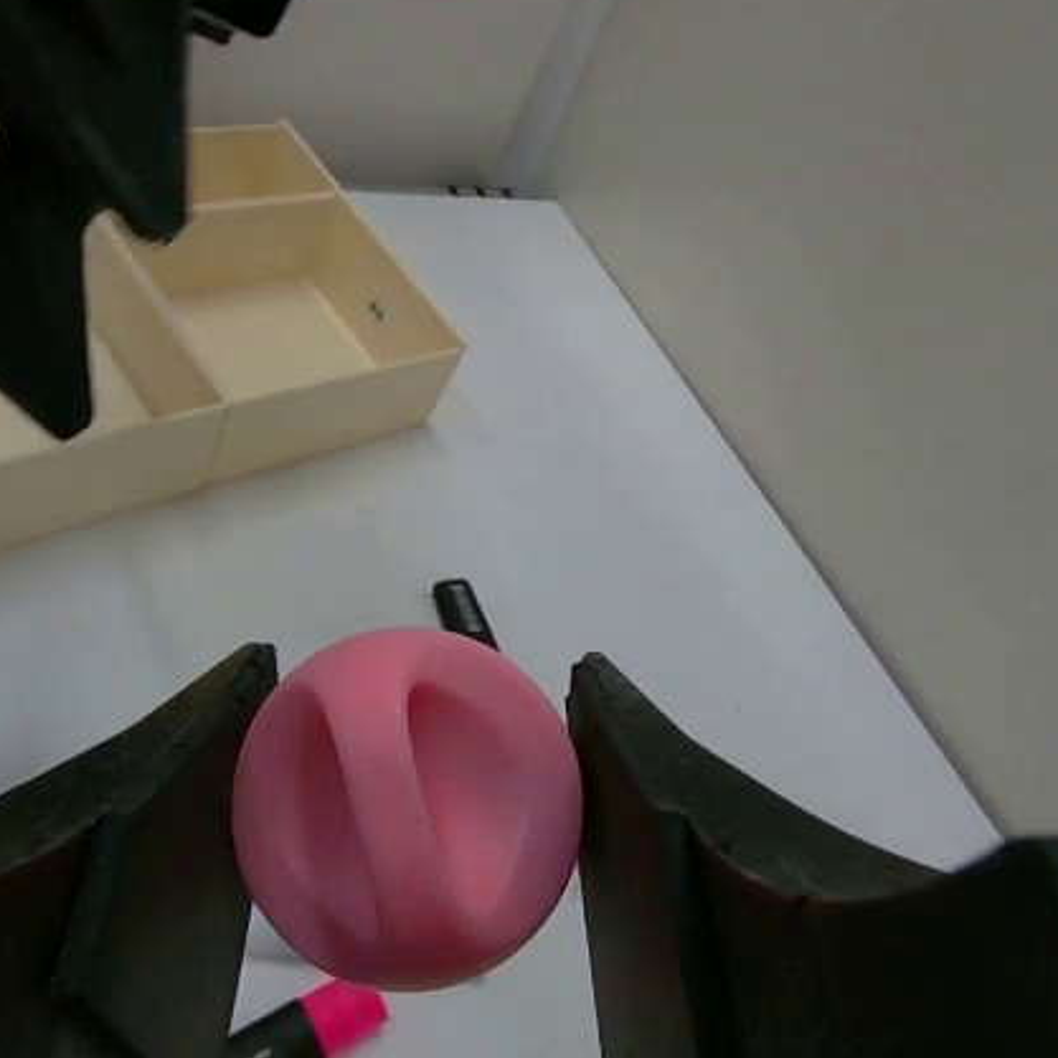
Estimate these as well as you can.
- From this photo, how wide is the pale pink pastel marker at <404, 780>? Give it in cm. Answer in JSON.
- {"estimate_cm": 4.0}
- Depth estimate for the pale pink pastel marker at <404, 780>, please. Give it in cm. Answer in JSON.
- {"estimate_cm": 10.6}
